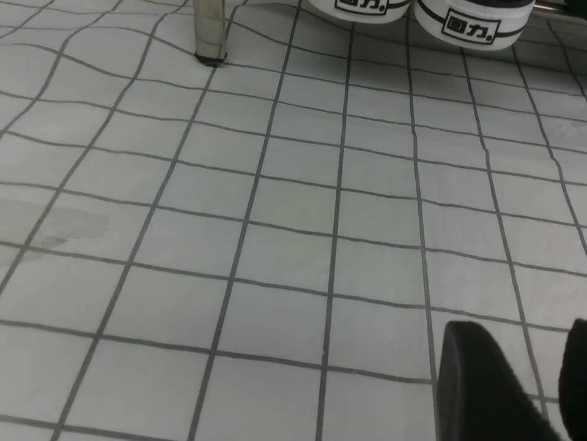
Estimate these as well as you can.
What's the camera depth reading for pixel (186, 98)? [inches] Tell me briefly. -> 14.7 inches.
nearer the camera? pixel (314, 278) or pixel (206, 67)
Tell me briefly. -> Looks like pixel (314, 278).
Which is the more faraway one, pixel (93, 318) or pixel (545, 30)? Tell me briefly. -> Looks like pixel (545, 30).
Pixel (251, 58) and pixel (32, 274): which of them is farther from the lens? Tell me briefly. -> Pixel (251, 58) is further away.
